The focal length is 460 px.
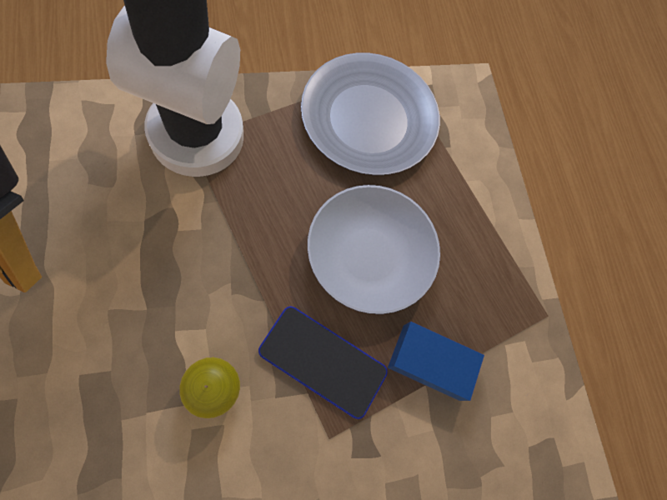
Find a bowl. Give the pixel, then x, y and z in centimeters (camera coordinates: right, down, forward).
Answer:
[373,249], at (5.7, -0.1, 64.8)

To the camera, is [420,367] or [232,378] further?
[420,367]

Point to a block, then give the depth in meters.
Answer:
[436, 362], 0.580 meters

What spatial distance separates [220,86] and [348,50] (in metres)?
1.458

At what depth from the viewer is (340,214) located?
2.113ft

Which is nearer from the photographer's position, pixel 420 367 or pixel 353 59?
pixel 420 367

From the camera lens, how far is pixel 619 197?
1.793m

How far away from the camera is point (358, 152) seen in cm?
69.1

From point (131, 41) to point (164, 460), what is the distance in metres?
0.467

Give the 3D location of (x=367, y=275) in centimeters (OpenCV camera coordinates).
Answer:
(4.7, 3.5, 63.5)

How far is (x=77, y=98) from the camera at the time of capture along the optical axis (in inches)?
26.24

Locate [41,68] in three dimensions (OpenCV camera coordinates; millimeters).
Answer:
(-1038, -644, 1638)

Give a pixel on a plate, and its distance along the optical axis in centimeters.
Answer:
(370,113), 71.6 centimeters

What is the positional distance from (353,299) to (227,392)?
193mm

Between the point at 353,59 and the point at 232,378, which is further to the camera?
the point at 353,59

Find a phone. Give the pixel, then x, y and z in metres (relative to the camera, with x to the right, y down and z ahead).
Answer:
(323, 362), at (-0.012, 0.143, 0.588)

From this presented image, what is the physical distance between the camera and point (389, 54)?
1.858 metres

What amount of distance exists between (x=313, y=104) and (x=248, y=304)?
314 mm

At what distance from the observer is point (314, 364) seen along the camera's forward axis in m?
0.586

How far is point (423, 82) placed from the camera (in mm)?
724

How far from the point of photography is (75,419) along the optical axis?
541mm
